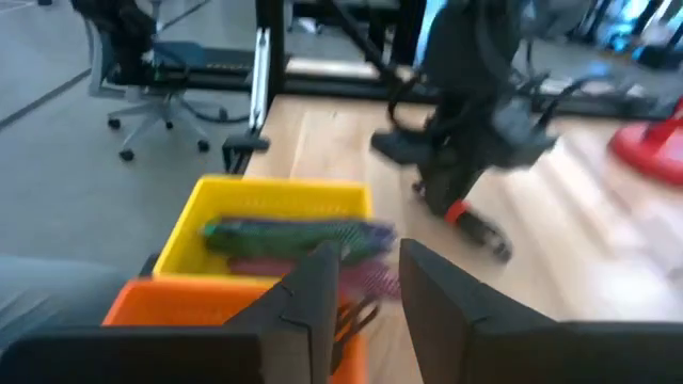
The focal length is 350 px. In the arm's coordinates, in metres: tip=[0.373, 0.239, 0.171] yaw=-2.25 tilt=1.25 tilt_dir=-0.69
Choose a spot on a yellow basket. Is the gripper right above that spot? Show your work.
Yellow basket: pixel (226, 196)
Going straight down, the gripper lands: below the image
Gap right in the image ~ -0.108 m
Gap up in the image ~ 0.165 m
Image right, in the arm's axes = (cos(yaw), sin(yaw)) = (cos(-2.25), sin(-2.25)) = (-0.628, -0.778)
Image up, in the arm's axes = (-sin(yaw), cos(yaw)) = (0.778, -0.628)
Move = gap right * image right + gap up * image up = -0.108 * (-0.628, -0.778) + 0.165 * (0.778, -0.628) = (0.196, -0.020) m
New position = tip + move = (0.373, 0.239) + (0.196, -0.020) = (0.569, 0.219) m
Distance to move = sqrt(0.196**2 + (-0.020)**2) = 0.197 m
Lined up (within 0.02 m)? 0.197 >= 0.02, so no
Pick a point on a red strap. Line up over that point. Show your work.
Red strap: pixel (459, 207)
Going straight down, the gripper lands: below the image
Gap right in the image ~ 0.123 m
Gap up in the image ~ 0.203 m
Image right, in the arm's axes = (cos(yaw), sin(yaw)) = (cos(-2.25), sin(-2.25)) = (-0.628, -0.778)
Image up, in the arm's axes = (-sin(yaw), cos(yaw)) = (0.778, -0.628)
Move = gap right * image right + gap up * image up = 0.123 * (-0.628, -0.778) + 0.203 * (0.778, -0.628) = (0.081, -0.223) m
New position = tip + move = (0.373, 0.239) + (0.081, -0.223) = (0.454, 0.016) m
Distance to move = sqrt(0.081**2 + (-0.223)**2) = 0.237 m
Lined up before moving (within 0.02 m)? 0.237 >= 0.02, so no
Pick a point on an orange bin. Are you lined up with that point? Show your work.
Orange bin: pixel (164, 302)
Going straight down, the gripper lands: below the image
Gap right in the image ~ -0.121 m
Gap up in the image ~ 0.058 m
Image right, in the arm's axes = (cos(yaw), sin(yaw)) = (cos(-2.25), sin(-2.25)) = (-0.628, -0.778)
Image up, in the arm's axes = (-sin(yaw), cos(yaw)) = (0.778, -0.628)
Move = gap right * image right + gap up * image up = -0.121 * (-0.628, -0.778) + 0.058 * (0.778, -0.628) = (0.121, 0.058) m
New position = tip + move = (0.373, 0.239) + (0.121, 0.058) = (0.494, 0.297) m
Distance to move = sqrt(0.121**2 + 0.058**2) = 0.134 m
Lined up (within 0.02 m)? 0.134 >= 0.02, so no
